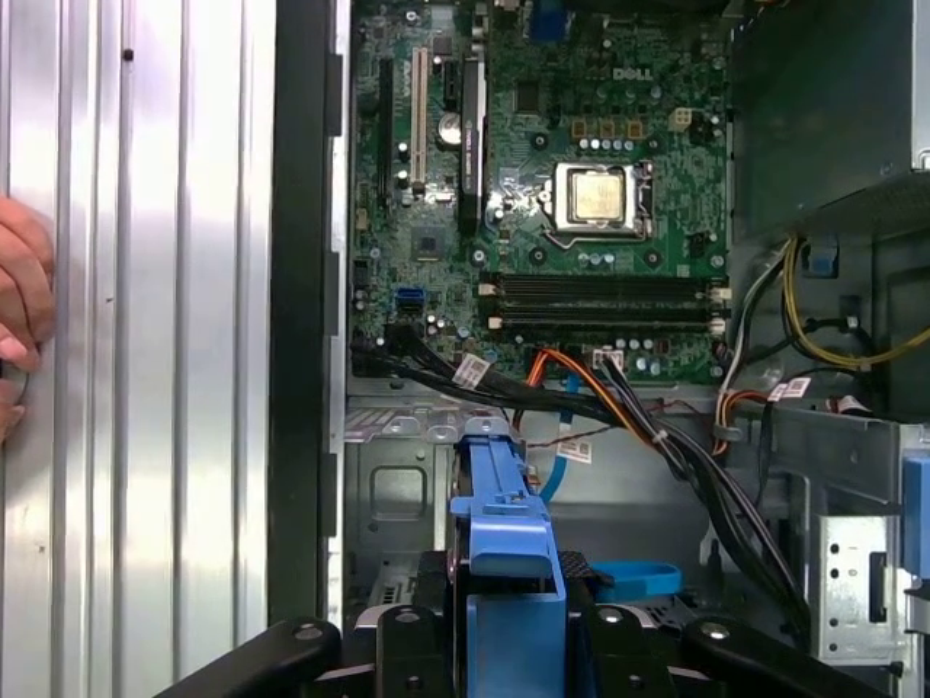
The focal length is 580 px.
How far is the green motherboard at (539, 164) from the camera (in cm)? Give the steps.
Real size ≈ 20.1 cm
Edge pixels: (537, 344), (542, 41)
Size in the image = sqrt((542 - 537)^2 + (344 - 41)^2) = 303 px
Distance from the camera = focal length * real size / size in the image = 580 * 20.1 / 303 = 38.5 cm
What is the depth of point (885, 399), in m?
0.372
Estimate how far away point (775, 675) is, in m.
0.099
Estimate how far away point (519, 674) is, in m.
0.123
